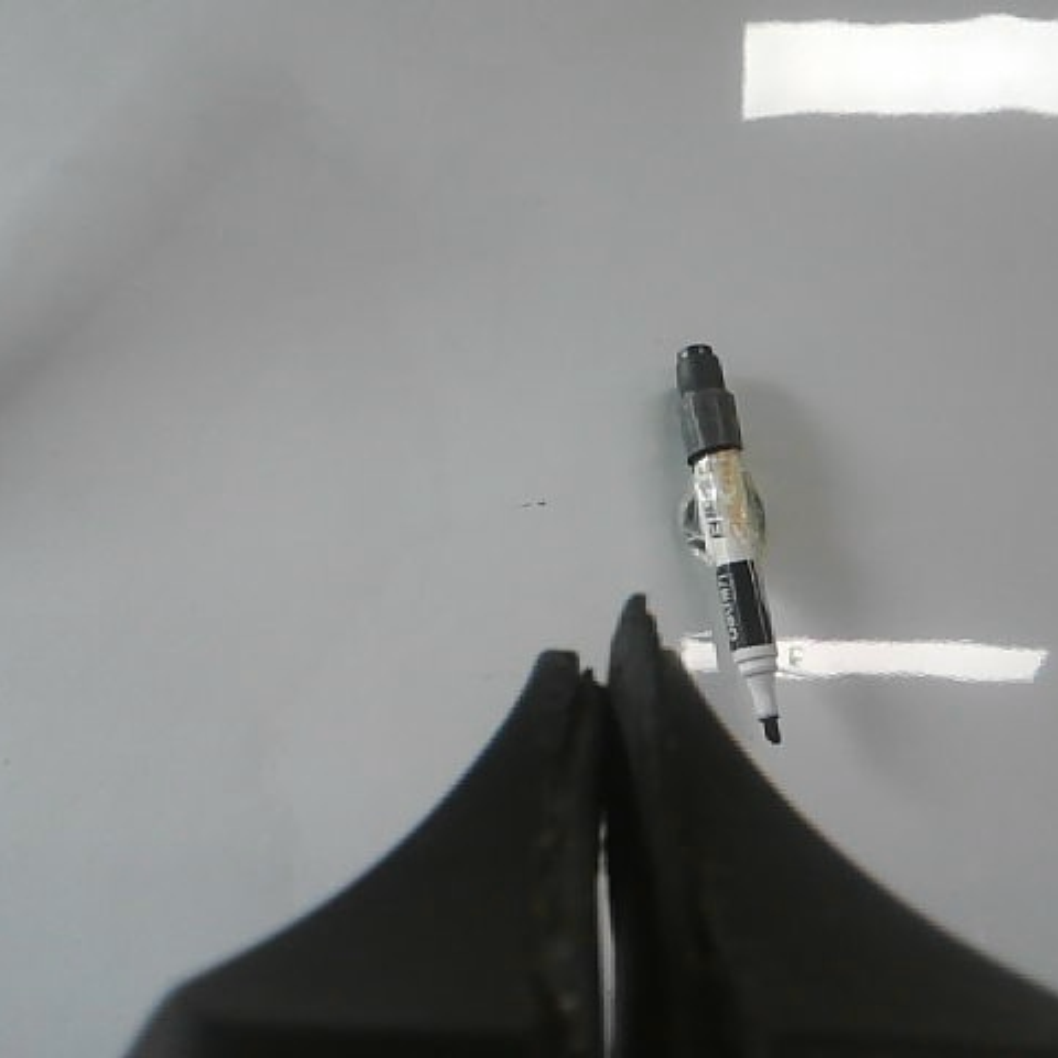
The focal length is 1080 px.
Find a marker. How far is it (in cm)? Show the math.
Pixel: (730, 516)
Opposite edges: (697, 345), (771, 741)
Span in the image = √((771 − 697)² + (741 − 345)²) = 403 px
Actual span ≈ 13.6 cm
Distance = focal length × actual span ÷ span in the image = 1080 × 13.6 ÷ 403 = 36.4 cm
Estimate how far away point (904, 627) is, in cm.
37.6
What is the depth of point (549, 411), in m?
0.393
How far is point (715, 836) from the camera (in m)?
0.081
